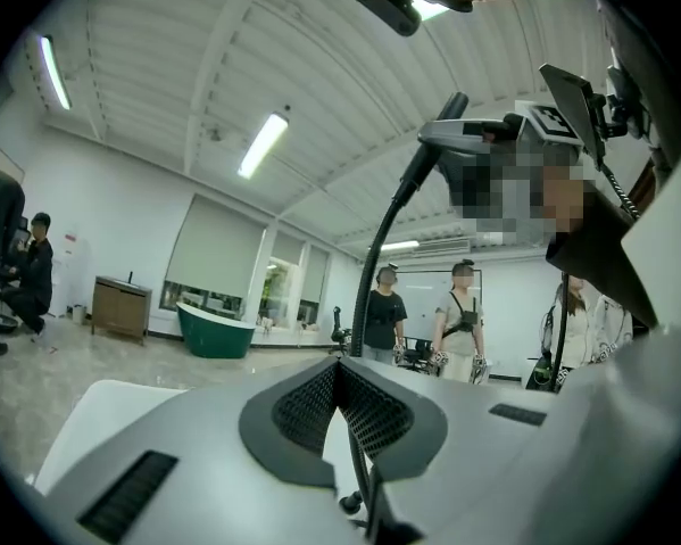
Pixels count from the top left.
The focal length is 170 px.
Point (383, 143) sits 1.60 metres from the camera.
The depth at point (445, 320) is 1.18 metres.
Point (373, 187) and point (383, 143) are 0.78 metres apart.
The camera is separated from point (196, 163) by 1.97 metres.
Point (373, 187) has a depth from the camera of 2.37 metres.
The actual distance between point (445, 320) and point (199, 248) is close to 3.59 metres.
The actual distance between point (196, 163) and point (312, 212) is close to 2.28 metres.
